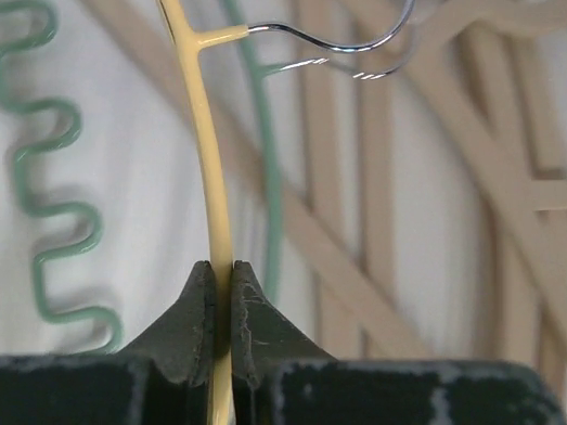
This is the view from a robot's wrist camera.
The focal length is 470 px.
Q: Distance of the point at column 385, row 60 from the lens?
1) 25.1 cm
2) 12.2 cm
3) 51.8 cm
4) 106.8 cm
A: 1) 25.1 cm
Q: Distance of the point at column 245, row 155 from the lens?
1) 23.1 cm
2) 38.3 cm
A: 1) 23.1 cm
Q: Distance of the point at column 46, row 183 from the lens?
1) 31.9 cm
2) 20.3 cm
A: 2) 20.3 cm
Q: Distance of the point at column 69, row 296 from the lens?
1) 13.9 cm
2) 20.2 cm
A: 2) 20.2 cm
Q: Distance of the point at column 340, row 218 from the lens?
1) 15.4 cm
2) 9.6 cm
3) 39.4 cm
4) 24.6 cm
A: 4) 24.6 cm
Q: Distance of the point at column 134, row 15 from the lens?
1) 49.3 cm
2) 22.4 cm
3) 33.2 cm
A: 2) 22.4 cm
